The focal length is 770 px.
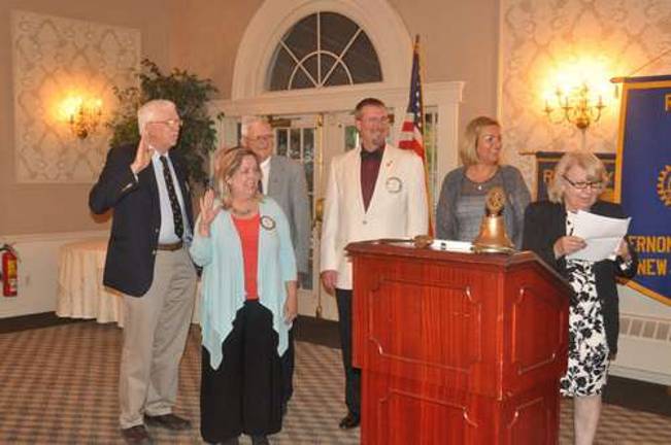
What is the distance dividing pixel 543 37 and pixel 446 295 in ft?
13.6

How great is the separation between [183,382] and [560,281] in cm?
332

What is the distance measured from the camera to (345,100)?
7285 millimetres

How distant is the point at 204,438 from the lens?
3.46 metres

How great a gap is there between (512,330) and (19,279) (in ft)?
22.1

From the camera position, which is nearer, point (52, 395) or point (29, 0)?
point (52, 395)

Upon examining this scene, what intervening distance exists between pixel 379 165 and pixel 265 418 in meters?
1.36

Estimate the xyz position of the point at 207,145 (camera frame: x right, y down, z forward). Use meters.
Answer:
(-1.40, -0.84, 8.47)

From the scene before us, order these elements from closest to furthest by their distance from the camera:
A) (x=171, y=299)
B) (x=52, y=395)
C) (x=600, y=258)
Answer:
(x=600, y=258) → (x=171, y=299) → (x=52, y=395)

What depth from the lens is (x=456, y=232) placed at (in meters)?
3.96

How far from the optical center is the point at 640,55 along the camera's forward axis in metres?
5.29

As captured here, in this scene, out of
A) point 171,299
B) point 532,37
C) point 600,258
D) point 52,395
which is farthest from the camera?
point 532,37

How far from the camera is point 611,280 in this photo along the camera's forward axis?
3059 mm

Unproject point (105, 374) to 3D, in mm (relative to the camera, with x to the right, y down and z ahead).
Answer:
(-1601, 1059, 5395)

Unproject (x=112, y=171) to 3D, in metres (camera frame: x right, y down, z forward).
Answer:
(-1.07, -0.25, 3.72)

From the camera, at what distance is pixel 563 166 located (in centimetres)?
303

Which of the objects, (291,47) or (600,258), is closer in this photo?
(600,258)

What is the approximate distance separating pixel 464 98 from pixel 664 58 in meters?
1.63

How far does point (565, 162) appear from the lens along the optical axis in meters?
3.02

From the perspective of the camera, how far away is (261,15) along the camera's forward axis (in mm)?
7938

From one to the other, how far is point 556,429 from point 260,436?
1.49 meters

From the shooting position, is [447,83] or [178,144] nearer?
[447,83]

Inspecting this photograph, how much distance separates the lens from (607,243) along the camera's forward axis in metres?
2.89
